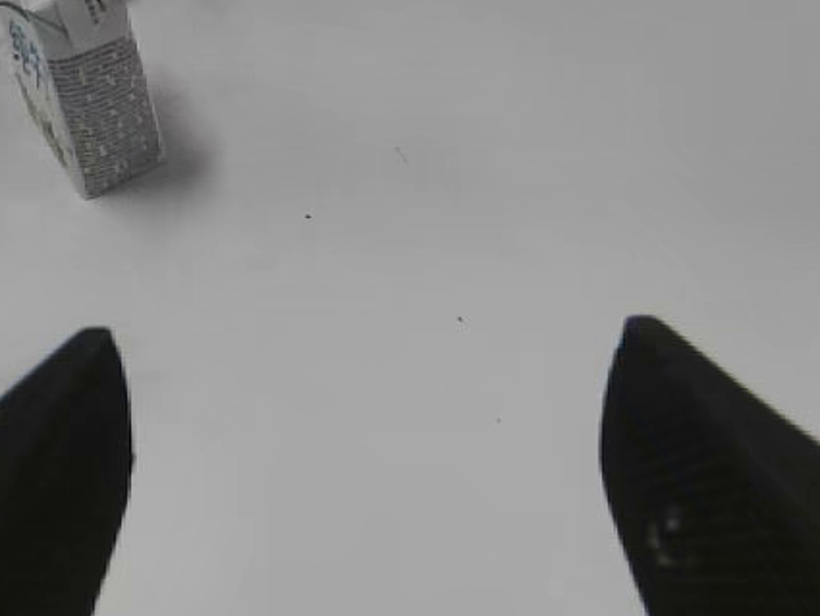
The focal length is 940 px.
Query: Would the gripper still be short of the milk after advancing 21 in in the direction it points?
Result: nope
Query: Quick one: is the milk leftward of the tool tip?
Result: yep
